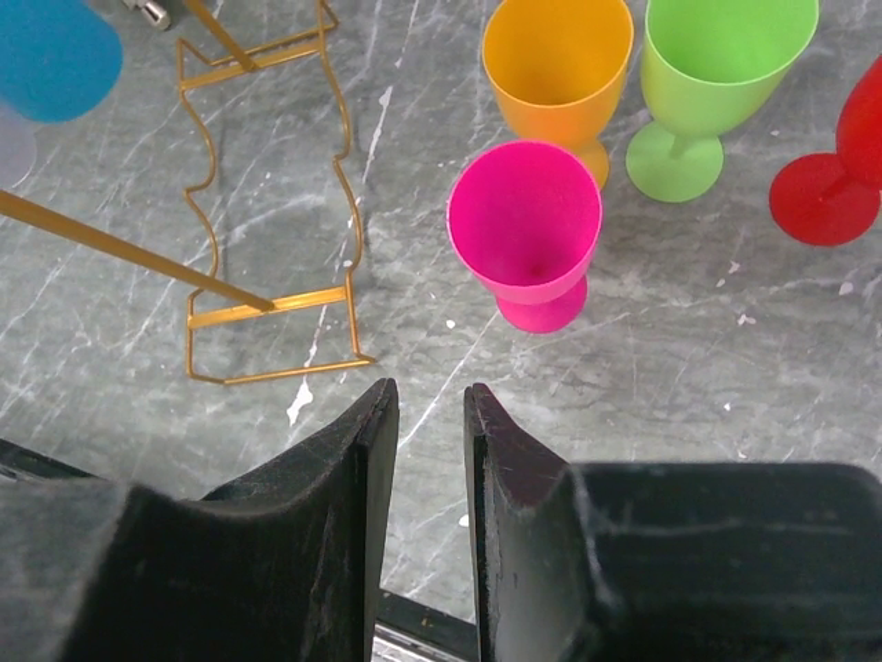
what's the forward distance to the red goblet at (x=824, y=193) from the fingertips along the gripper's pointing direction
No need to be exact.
approximately 0.25 m

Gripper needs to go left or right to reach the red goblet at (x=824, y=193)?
right

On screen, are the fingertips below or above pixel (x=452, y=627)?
above

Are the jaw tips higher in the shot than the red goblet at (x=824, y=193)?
no

